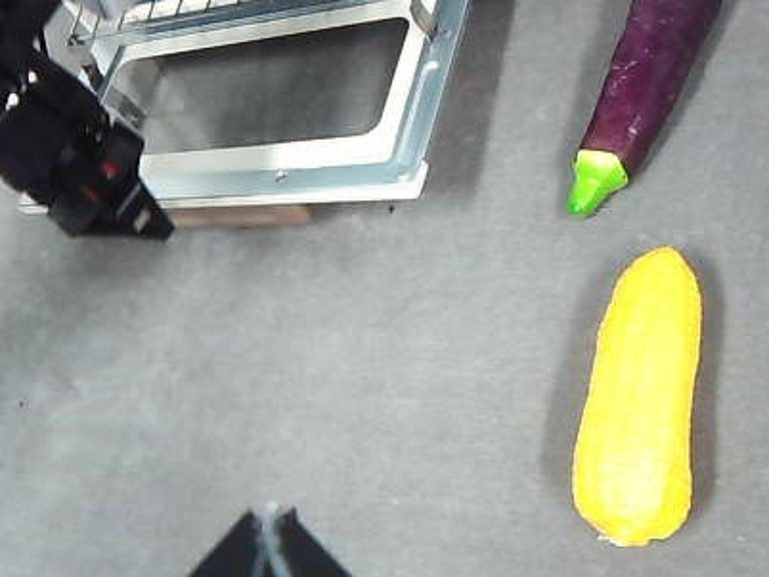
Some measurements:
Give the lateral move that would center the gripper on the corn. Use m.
0.145 metres right
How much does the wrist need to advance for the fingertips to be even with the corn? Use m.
0.198 metres
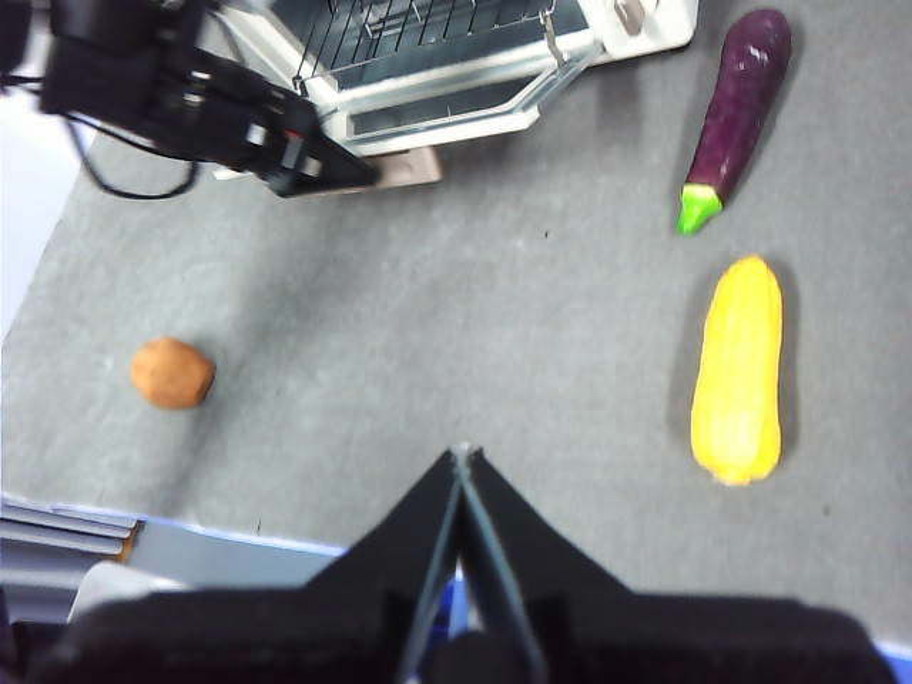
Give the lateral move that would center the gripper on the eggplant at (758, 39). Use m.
0.193 metres right
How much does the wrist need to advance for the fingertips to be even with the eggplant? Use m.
0.352 metres
